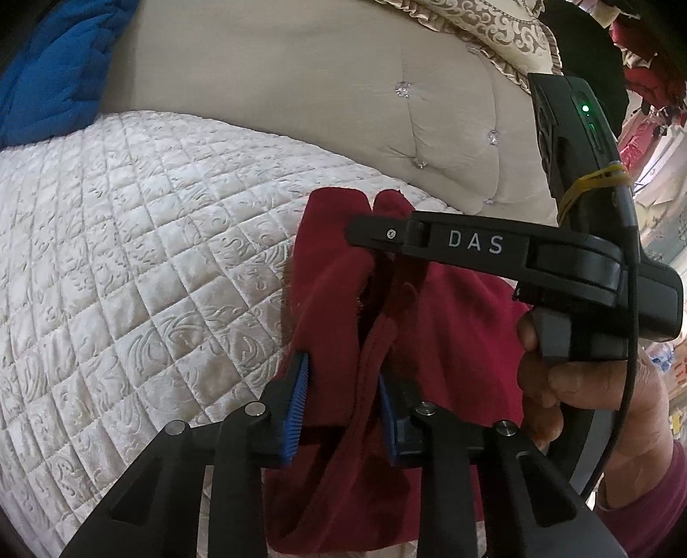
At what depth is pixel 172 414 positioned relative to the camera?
0.373 feet

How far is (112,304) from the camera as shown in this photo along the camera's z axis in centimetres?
12.9

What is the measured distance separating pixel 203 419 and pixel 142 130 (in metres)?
0.34

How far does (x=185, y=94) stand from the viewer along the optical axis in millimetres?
275

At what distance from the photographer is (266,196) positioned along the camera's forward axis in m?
0.24

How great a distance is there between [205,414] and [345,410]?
0.276 feet

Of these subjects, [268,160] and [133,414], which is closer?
[133,414]

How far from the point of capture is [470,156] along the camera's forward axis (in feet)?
1.15

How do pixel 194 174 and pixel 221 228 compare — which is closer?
pixel 221 228

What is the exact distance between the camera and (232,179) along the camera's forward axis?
0.24 m

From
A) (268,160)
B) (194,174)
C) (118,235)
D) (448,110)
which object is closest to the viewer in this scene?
(118,235)

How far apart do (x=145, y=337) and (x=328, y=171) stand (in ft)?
0.86

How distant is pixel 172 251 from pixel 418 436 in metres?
0.20

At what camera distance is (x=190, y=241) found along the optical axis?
182mm

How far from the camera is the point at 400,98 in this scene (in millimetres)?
300

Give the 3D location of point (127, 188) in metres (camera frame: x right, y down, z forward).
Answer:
(-0.201, -0.087, 0.179)

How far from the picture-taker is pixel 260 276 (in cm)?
19.0

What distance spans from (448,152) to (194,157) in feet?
1.12

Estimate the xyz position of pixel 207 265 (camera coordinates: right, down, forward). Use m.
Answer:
(-0.099, -0.011, 0.178)

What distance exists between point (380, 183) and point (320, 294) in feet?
0.87

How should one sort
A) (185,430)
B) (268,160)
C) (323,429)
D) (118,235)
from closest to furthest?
(185,430), (323,429), (118,235), (268,160)

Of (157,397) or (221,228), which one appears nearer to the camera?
(157,397)

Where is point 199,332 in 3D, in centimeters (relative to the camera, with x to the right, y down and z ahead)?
(-9.1, 3.3, 14.9)
